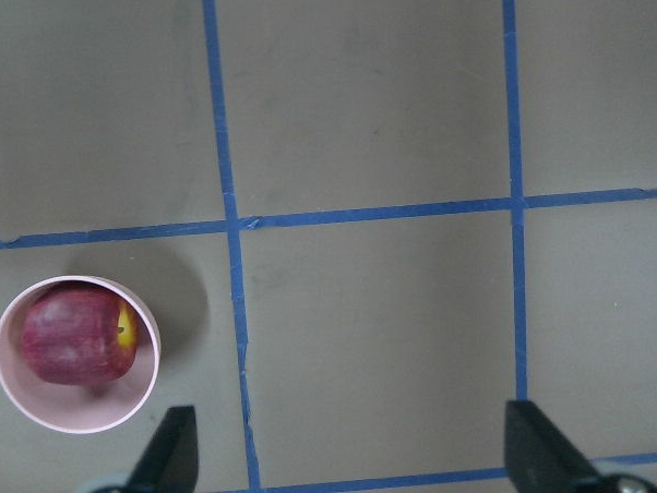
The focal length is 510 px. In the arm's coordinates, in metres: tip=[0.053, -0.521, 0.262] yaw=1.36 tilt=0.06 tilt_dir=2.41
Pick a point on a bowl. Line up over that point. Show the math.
Bowl: at (63, 408)
Going straight down, the gripper lands at: (318, 288)
Error right in the image ≈ -0.197 m
Error up in the image ≈ -0.083 m
Image right, in the arm's axes = (cos(yaw), sin(yaw)) = (cos(1.36), sin(1.36)) = (0.209, 0.978)
Image up, in the arm's axes = (-sin(yaw), cos(yaw)) = (-0.978, 0.209)
Move = error right * image right + error up * image up = -0.197 * (0.209, 0.978) + (-0.083) * (-0.978, 0.209) = (0.040, -0.210) m
Goal = tip + move = (0.053, -0.521) + (0.040, -0.210) = (0.093, -0.731) m
Distance to move = sqrt(0.040^2 + (-0.210)^2) = 0.214 m
Lined up before moving (within 0.02 m)? 0.214 >= 0.02, so no
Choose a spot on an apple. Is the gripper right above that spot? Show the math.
Apple: at (81, 328)
Going straight down, the gripper lands at: (318, 288)
Error right in the image ≈ -0.170 m
Error up in the image ≈ -0.016 m
Image right, in the arm's axes = (cos(yaw), sin(yaw)) = (cos(1.36), sin(1.36)) = (0.209, 0.978)
Image up, in the arm's axes = (-sin(yaw), cos(yaw)) = (-0.978, 0.209)
Move = error right * image right + error up * image up = -0.170 * (0.209, 0.978) + (-0.016) * (-0.978, 0.209) = (-0.020, -0.170) m
Goal = tip + move = (0.053, -0.521) + (-0.020, -0.170) = (0.033, -0.691) m
Distance to move = sqrt((-0.020)^2 + (-0.170)^2) = 0.171 m
Lined up (within 0.02 m)? 0.171 >= 0.02, so no
